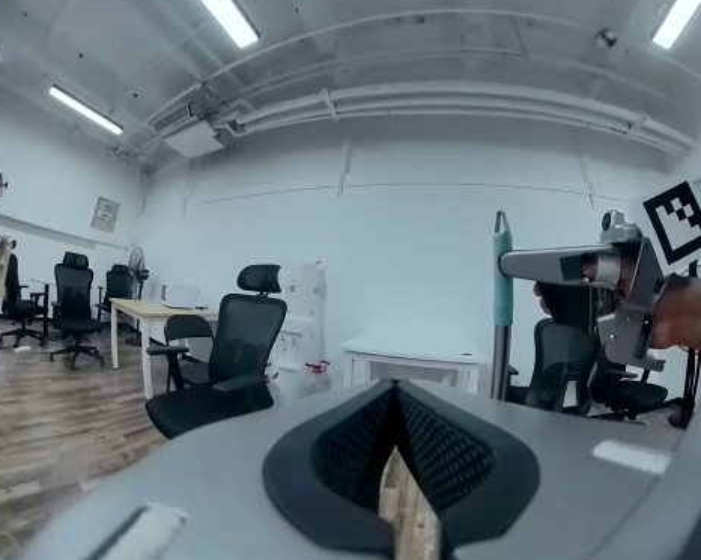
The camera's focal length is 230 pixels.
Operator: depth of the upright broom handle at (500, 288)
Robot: 18.4 cm
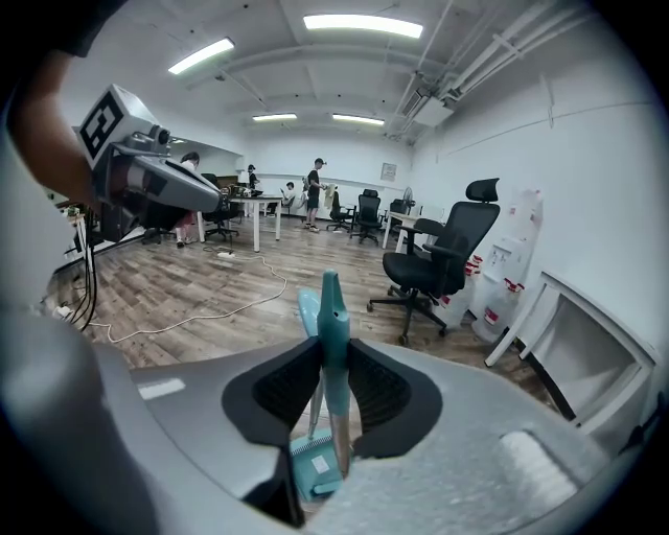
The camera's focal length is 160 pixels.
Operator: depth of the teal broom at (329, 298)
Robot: 9.8 cm
